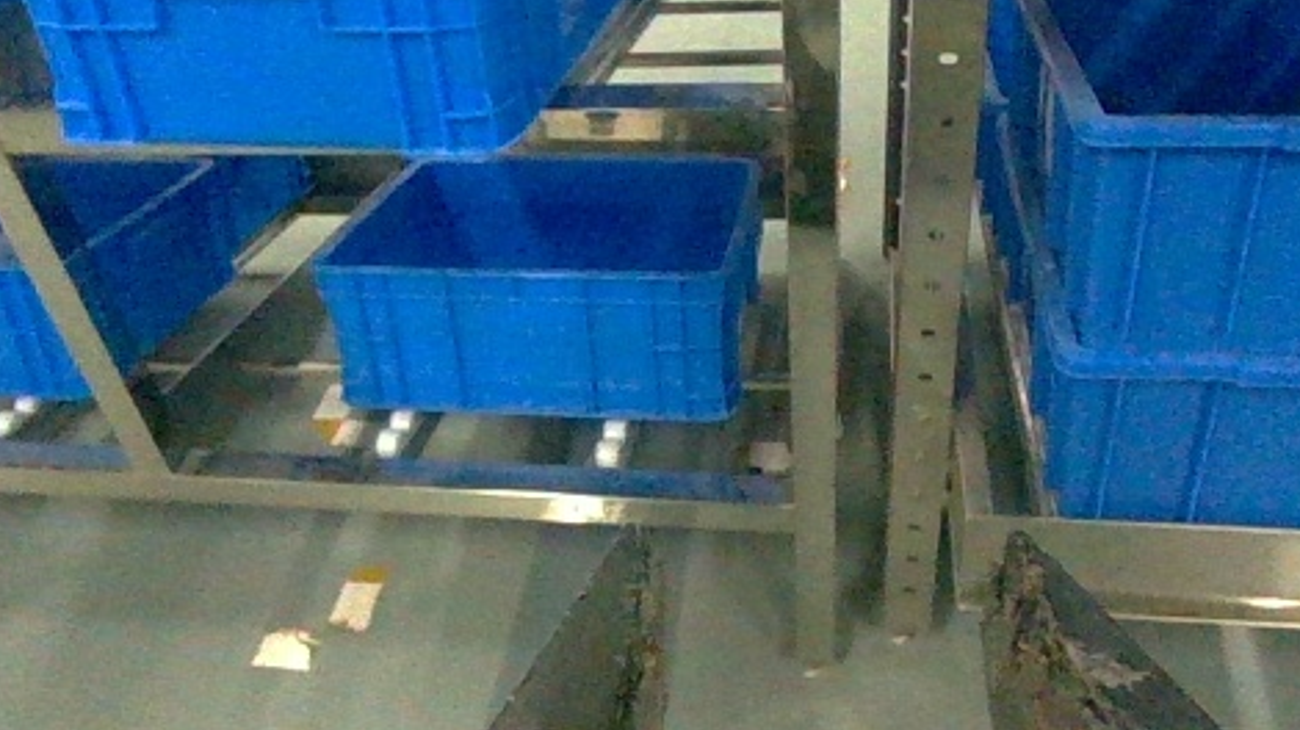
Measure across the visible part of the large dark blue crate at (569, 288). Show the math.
Physical size ≈ 42.4 cm
Opposite edges: (322, 288), (753, 288)
Apparent size = 753 − 322 = 431 px
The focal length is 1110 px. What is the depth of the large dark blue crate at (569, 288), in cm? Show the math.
Distance = focal length × physical size / apparent size = 1110 × 42.4 / 431 = 109.2 cm
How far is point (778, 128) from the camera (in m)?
0.78
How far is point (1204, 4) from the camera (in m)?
1.09
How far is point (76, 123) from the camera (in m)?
0.73
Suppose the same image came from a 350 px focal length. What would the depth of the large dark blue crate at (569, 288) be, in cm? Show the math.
Distance = focal length × physical size / apparent size = 350 × 42.4 / 431 = 34.4 cm
